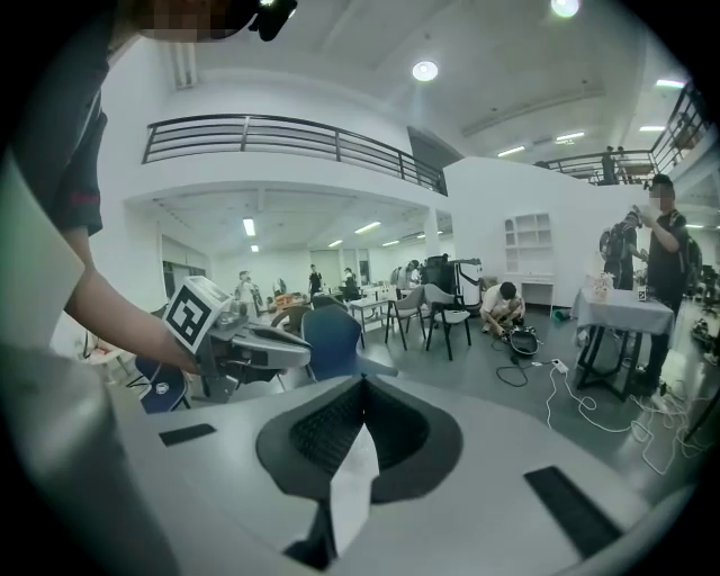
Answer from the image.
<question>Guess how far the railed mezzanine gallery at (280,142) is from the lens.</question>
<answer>Estimated at 92.1 inches.</answer>
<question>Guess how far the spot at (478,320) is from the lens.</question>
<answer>Estimated at 123.5 inches.</answer>
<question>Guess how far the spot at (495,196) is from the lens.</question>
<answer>Estimated at 133.7 inches.</answer>
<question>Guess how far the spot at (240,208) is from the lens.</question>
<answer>Estimated at 122.5 inches.</answer>
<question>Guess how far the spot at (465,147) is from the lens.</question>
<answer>Estimated at 220.7 inches.</answer>
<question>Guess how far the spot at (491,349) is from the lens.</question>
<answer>Estimated at 78.0 inches.</answer>
